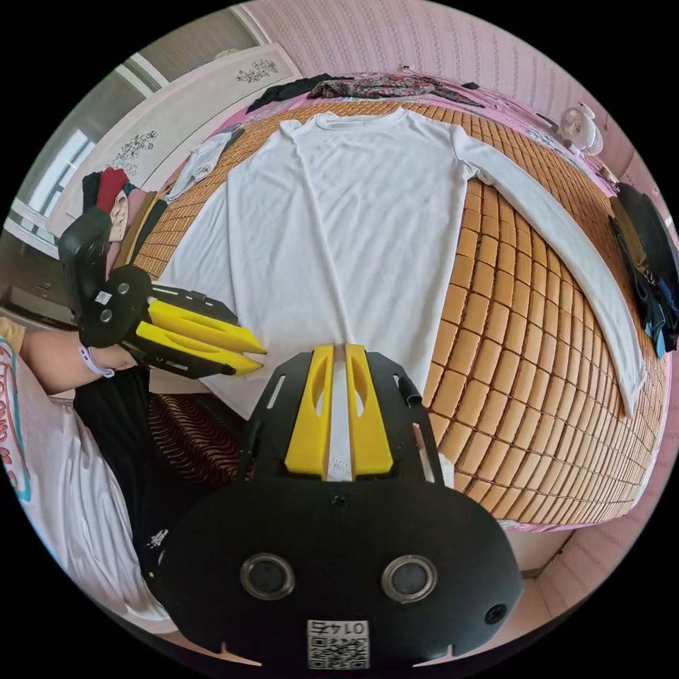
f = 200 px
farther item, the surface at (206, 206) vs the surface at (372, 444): the surface at (206, 206)
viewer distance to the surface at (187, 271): 25.6 cm
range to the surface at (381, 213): 19.6 cm
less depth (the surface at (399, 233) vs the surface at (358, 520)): the surface at (358, 520)
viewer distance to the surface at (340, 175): 22.6 cm
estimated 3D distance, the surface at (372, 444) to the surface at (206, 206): 46.8 cm
